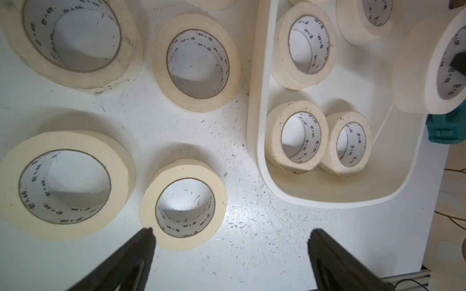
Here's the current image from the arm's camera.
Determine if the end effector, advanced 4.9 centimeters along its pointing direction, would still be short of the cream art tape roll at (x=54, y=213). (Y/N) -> Y
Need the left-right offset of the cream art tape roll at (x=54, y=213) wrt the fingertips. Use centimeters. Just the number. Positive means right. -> -20.5
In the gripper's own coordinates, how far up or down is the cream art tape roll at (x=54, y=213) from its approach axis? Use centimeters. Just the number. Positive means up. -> -6.2
